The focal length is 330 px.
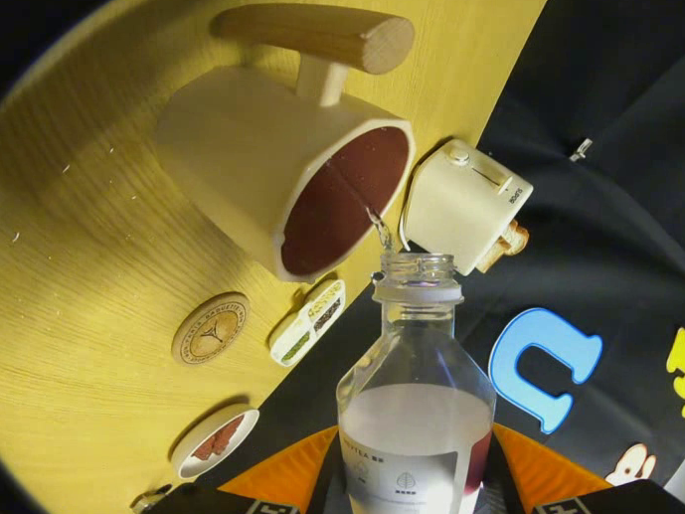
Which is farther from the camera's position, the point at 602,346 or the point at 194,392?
the point at 602,346

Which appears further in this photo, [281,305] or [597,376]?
[597,376]

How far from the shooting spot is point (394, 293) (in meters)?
0.105

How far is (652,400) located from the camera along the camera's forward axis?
562mm

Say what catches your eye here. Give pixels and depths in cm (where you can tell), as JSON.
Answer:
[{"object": "small white dish", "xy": [216, 439]}, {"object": "table", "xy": [74, 250]}, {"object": "bottle", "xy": [416, 438], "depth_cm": 8.5}, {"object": "round wooden coaster", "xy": [210, 328], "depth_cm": 27.3}, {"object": "cup", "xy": [292, 170], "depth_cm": 10.4}]

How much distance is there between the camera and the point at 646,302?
2.307 ft

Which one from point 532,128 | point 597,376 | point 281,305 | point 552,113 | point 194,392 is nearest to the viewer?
point 194,392

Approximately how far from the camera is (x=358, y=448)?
9.4 centimetres

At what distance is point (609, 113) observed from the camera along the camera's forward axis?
0.622m

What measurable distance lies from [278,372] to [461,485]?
46.2 cm

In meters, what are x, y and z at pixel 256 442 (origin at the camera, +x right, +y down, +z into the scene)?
(-0.232, 0.478, 0.630)

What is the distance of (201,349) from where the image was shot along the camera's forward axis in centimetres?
27.2

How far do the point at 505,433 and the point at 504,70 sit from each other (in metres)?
0.711

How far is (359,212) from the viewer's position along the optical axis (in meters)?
0.171

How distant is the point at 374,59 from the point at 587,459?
3.410ft

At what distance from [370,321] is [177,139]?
0.662m

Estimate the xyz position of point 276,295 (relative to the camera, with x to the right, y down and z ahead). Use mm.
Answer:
(-78, 50, 374)

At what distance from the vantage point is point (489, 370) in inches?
26.44
